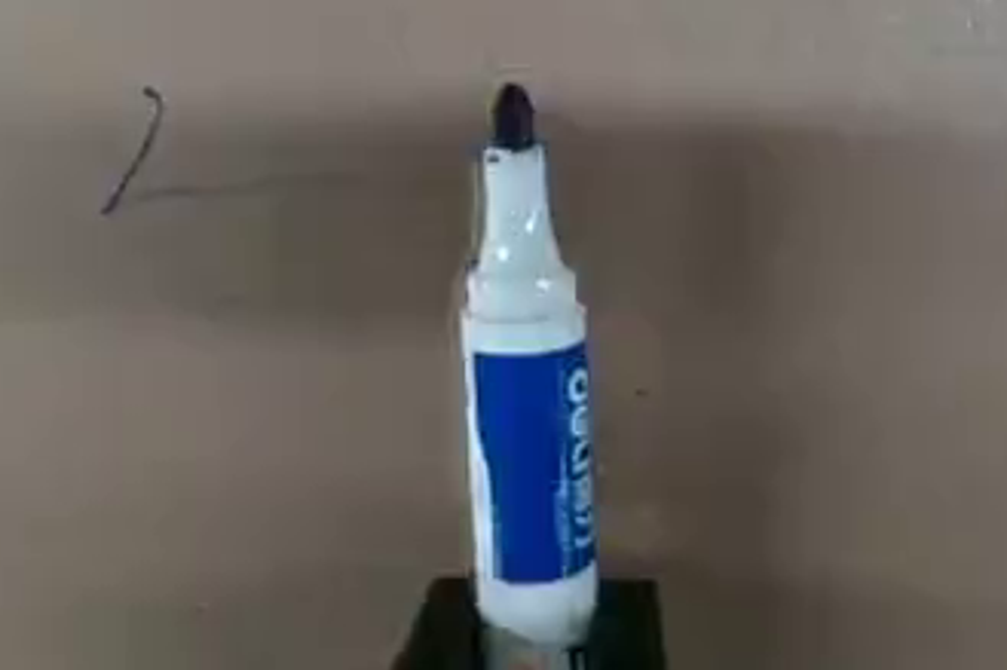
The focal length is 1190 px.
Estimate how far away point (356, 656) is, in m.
0.18
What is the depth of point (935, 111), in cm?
16.3
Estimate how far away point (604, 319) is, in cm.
17.1
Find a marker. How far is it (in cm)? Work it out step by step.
Position in the image: (527, 380)
Edge pixels: (513, 83), (539, 640)
Apparent span = sqrt((539 - 513)^2 + (640 - 83)^2) = 558 px
Real span: about 6.5 cm
Distance from the camera = focal length * real span / apparent span = 1190 * 6.5 / 558 = 13.9 cm
